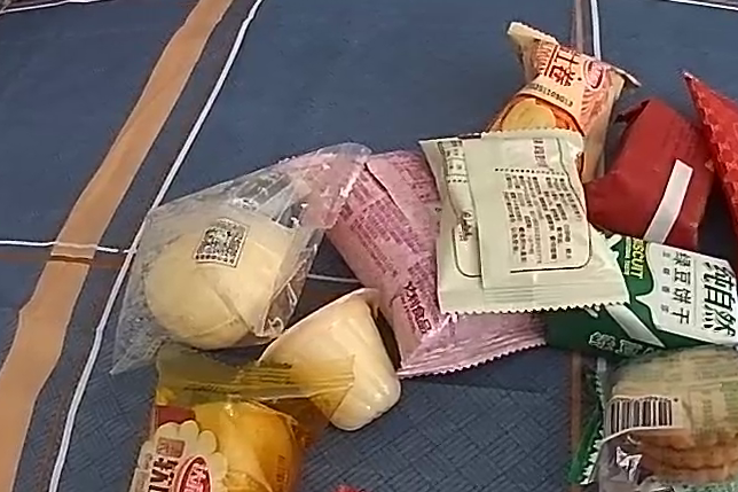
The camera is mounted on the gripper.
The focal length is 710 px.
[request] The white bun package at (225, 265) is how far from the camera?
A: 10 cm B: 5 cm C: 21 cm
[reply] C
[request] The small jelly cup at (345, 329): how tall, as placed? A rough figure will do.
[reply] 3 cm
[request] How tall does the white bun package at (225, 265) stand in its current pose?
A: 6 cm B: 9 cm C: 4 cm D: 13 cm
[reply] A
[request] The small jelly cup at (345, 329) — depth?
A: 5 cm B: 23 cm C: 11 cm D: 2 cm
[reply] B
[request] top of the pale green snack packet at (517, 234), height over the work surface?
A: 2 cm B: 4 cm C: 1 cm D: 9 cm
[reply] B
